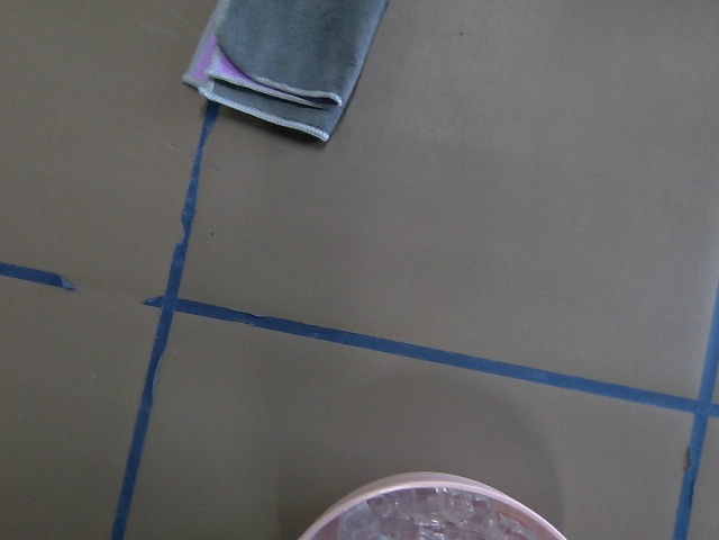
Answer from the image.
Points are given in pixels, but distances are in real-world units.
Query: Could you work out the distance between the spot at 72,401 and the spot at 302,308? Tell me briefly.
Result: ~18.8 cm
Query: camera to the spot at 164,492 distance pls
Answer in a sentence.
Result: It's 38.7 cm away.
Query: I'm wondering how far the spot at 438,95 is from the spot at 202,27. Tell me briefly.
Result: Somewhere around 19.1 cm.
